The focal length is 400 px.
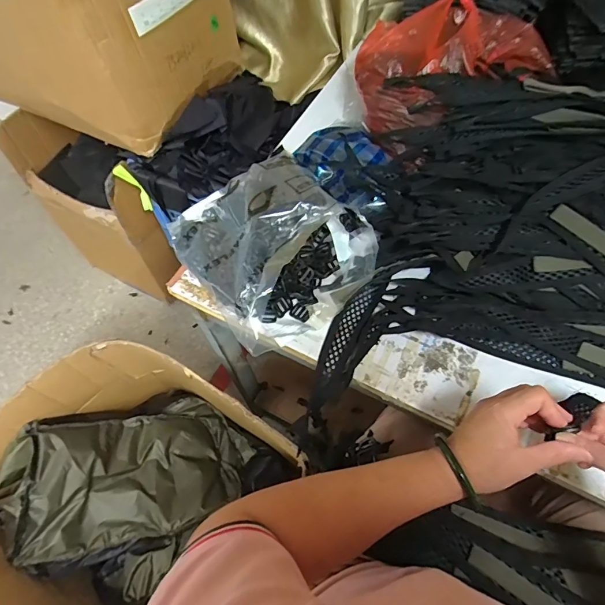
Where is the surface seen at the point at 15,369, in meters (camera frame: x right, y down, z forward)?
(-0.949, 0.221, 1.337)

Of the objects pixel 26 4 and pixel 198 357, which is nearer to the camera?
pixel 26 4

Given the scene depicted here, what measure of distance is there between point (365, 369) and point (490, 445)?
0.212 meters

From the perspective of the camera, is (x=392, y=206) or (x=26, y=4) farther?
(x=26, y=4)

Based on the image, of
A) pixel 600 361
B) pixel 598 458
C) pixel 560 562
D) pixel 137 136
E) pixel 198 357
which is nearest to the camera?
pixel 598 458

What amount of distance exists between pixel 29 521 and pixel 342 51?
119.2 cm

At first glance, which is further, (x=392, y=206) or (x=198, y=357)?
(x=198, y=357)

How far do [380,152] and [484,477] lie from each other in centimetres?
50.0

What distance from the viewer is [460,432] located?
0.377 m

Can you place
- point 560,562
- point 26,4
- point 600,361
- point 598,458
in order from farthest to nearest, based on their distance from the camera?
point 26,4 → point 600,361 → point 560,562 → point 598,458

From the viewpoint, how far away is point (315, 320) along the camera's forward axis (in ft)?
1.881

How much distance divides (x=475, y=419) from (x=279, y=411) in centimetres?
78.1

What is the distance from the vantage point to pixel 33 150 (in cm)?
111.1

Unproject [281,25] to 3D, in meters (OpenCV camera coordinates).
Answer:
(-0.054, -0.713, 1.038)

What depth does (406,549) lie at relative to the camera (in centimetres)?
47.1

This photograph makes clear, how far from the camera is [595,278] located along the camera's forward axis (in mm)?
512

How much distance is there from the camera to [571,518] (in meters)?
0.536

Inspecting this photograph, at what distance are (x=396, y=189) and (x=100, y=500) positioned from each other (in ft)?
2.826

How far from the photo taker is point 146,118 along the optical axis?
0.858 metres

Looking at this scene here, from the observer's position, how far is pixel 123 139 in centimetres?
90.8

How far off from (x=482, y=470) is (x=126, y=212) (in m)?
0.987

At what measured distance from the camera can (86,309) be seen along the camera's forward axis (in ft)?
4.694

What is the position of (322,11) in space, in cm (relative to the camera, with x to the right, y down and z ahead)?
(4.4, -64.9, 90.0)
